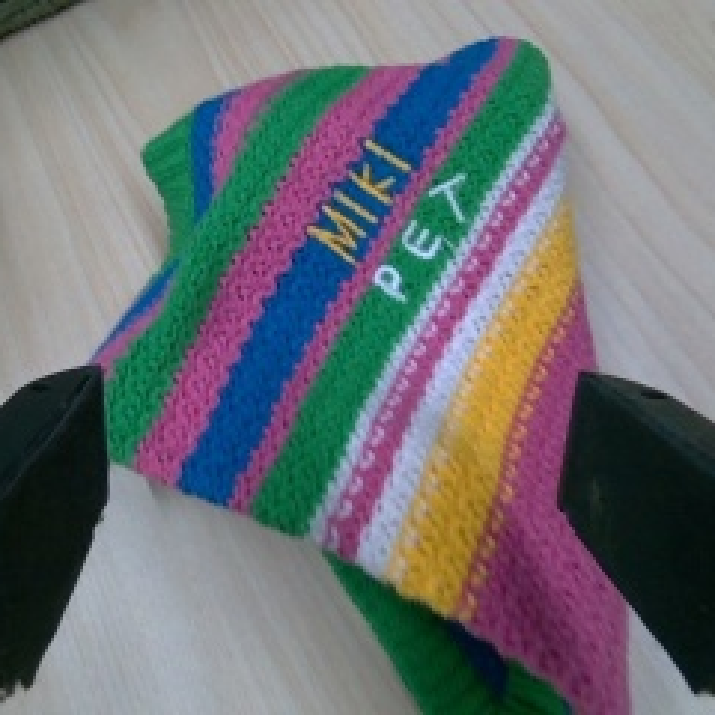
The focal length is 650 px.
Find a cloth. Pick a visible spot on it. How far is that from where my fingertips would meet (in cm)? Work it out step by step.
Where the fingertips would meet: pixel (321, 395), depth ≈ 11.2 cm
Cloth: pixel (356, 299), depth ≈ 16.0 cm
Forward = object depth - fingertip depth = 16.0 - 11.2 = 4.8 cm
Right of the fingertips ≈ 1.2 cm
Down from the fingertips ≈ -2.1 cm
Straight-line distance = √(forward² + right² + down²) = √(4.8² + 1.2² + (-2.1)²) = 5.4 cm
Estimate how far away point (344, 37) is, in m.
0.245
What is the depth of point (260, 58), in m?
0.249
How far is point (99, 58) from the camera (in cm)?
26.3
